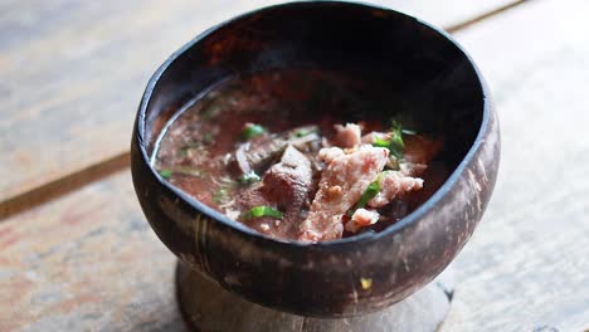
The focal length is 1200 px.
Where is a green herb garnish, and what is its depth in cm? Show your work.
Location: (262, 213)
Endpoints: (242, 214), (281, 213)
Size in pixels = sqrt((281 - 242)^2 + (214 - 213)^2) = 39 px
True size ≈ 1.4 cm
Depth = focal length * true size / size in pixels = 1200 * 1.4 / 39 = 43.1 cm
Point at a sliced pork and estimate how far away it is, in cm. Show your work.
Location: (341, 191)
Endpoints: (306, 240), (373, 147)
Size in pixels = sqrt((373 - 306)^2 + (240 - 147)^2) = 115 px
True size ≈ 4.0 cm
Depth = focal length * true size / size in pixels = 1200 * 4.0 / 115 = 41.7 cm
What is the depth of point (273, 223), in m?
0.418
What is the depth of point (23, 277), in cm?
48.6
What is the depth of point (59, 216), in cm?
50.8
